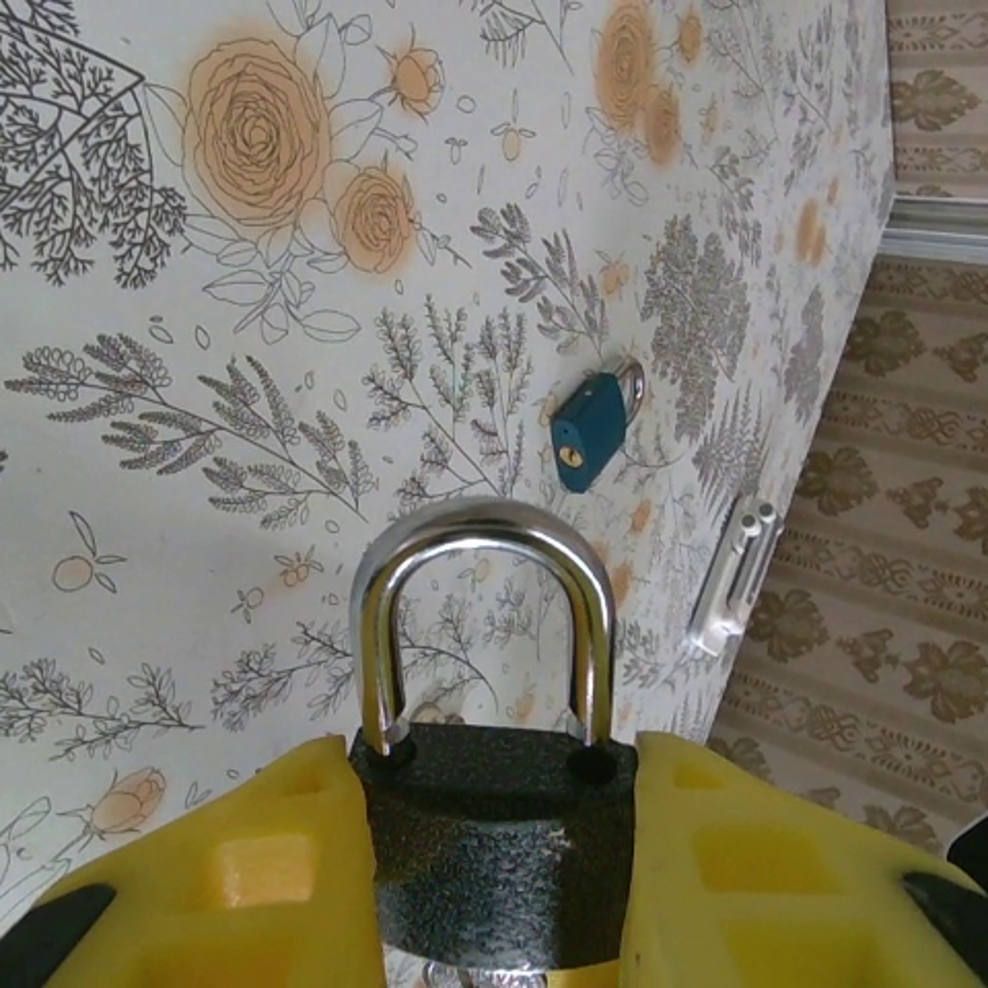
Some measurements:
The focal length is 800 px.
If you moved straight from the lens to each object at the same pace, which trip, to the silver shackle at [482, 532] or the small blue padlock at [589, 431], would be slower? the small blue padlock
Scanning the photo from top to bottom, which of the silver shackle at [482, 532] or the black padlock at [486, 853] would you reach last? the black padlock
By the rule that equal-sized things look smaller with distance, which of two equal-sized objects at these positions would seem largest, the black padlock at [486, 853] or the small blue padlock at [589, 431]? the black padlock
